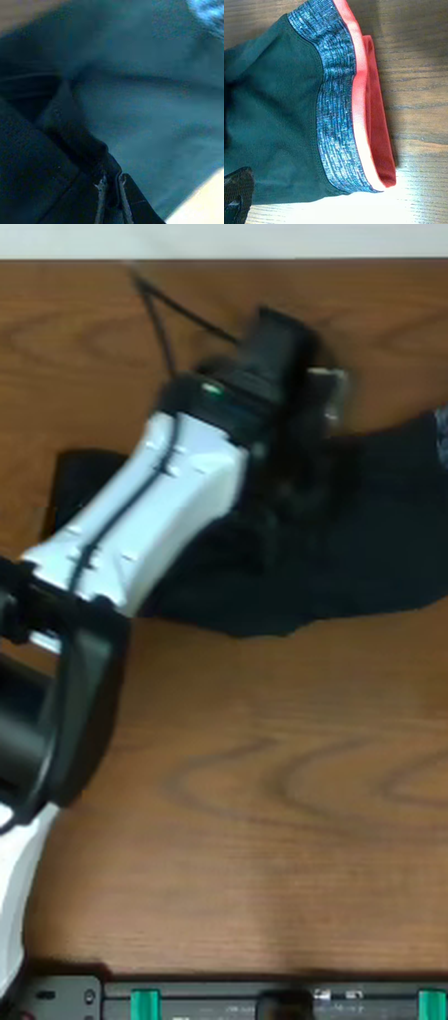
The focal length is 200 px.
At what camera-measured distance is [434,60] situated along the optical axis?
0.609 ft

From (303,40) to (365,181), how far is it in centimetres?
14.1

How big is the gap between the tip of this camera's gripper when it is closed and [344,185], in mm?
85

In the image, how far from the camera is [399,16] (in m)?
0.194

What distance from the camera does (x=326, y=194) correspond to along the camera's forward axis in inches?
7.95

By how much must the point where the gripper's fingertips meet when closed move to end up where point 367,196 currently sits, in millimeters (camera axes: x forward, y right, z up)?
(120, 26, -56)

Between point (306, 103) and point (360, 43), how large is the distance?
7.5 centimetres

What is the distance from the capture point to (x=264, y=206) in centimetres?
25.7

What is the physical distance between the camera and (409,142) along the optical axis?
198mm

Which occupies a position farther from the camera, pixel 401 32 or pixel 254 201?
pixel 254 201

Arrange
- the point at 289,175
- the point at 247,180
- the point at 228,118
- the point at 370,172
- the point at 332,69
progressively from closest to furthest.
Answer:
the point at 247,180 < the point at 370,172 < the point at 332,69 < the point at 289,175 < the point at 228,118

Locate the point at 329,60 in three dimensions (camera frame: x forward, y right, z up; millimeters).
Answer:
(190, -6, 48)

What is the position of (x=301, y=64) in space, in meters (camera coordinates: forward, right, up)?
(0.205, -0.033, 0.047)

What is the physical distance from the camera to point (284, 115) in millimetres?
207

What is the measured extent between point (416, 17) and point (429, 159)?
140mm

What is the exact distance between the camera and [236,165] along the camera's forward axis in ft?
0.781

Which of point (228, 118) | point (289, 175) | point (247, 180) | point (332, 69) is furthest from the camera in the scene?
point (228, 118)

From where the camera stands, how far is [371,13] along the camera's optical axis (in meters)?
0.202

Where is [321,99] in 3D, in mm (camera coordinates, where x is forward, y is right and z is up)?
(183, -13, 11)

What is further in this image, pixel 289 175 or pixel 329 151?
pixel 289 175

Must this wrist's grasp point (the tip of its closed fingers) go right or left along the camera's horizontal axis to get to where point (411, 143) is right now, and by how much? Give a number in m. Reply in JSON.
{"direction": "right", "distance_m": 0.067}

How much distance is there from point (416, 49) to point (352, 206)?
0.178 meters

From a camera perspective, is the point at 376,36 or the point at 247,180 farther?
the point at 376,36

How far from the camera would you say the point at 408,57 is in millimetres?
193

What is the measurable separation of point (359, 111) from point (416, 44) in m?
0.095

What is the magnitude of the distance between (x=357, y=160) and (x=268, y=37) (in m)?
0.151

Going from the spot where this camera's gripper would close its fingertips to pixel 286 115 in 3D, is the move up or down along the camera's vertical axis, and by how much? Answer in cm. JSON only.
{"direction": "up", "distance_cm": 3.1}
